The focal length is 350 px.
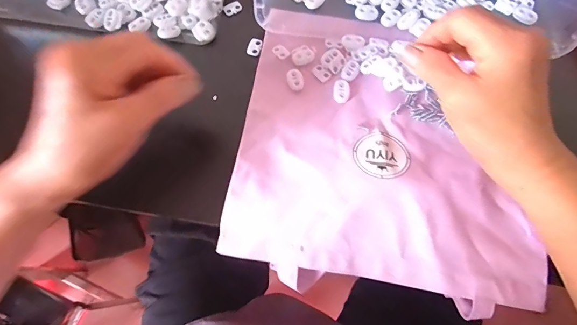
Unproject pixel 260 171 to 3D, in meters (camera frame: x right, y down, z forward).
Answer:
(-0.024, 0.008, 0.296)

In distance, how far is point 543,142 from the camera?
218 millimetres

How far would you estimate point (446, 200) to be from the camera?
280 millimetres

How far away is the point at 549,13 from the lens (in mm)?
341

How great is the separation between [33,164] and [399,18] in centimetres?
32.6

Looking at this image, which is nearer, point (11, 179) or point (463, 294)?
point (11, 179)

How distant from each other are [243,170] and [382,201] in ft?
0.386

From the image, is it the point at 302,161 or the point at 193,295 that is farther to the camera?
the point at 193,295

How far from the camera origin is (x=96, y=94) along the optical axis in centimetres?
21.1

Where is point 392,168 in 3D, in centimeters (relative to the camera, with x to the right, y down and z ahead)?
(8.6, 0.5, 28.7)

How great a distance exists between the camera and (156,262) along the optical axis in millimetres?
478

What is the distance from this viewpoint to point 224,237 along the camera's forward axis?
287 millimetres

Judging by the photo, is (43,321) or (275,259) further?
(43,321)

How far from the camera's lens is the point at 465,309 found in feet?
0.863

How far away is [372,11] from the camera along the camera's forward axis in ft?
1.119

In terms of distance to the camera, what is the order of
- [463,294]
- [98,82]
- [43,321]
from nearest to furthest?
[98,82], [463,294], [43,321]

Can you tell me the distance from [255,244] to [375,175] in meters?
0.114

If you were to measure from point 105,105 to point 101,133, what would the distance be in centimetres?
1.7

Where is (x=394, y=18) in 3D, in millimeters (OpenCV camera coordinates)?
(103, -140, 337)

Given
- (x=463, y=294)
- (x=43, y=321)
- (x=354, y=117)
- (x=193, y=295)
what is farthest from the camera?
(x=43, y=321)

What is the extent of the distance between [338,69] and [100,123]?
21.0 cm

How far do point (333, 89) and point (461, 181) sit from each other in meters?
0.136

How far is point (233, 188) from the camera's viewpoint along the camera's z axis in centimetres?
29.2
